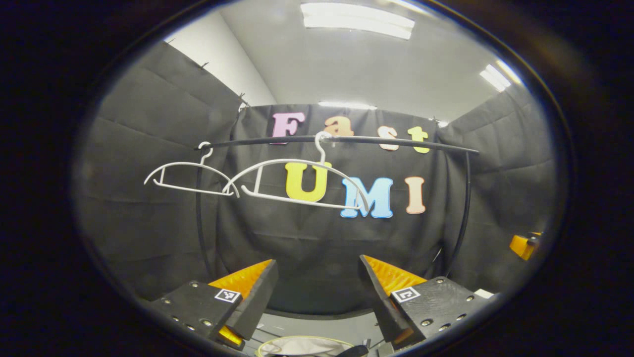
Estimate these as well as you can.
distance between pixel <311, 253> and the black metal rail at <396, 141> (centimeters): 94.3
distance to pixel <217, 137> minus distance to the black metal rail at <396, 141> (centimeters): 74.1
depth of pixel <311, 253> (centimeters): 97.4
